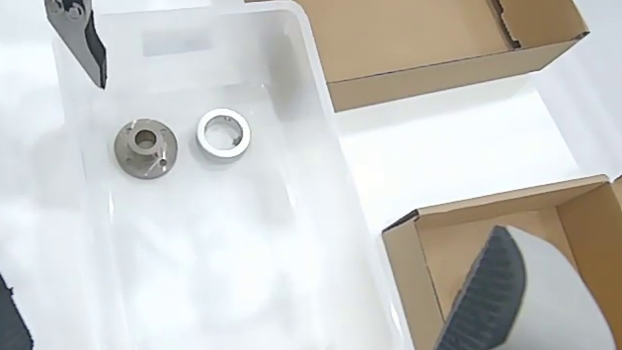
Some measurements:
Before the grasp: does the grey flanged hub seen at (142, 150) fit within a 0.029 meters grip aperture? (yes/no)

No.

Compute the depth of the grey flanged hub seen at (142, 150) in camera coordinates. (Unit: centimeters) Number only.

41.3

